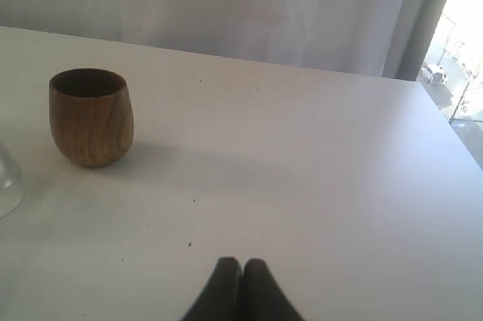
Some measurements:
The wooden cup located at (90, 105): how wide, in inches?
2.8 in
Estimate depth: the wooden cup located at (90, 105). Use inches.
14.5 in
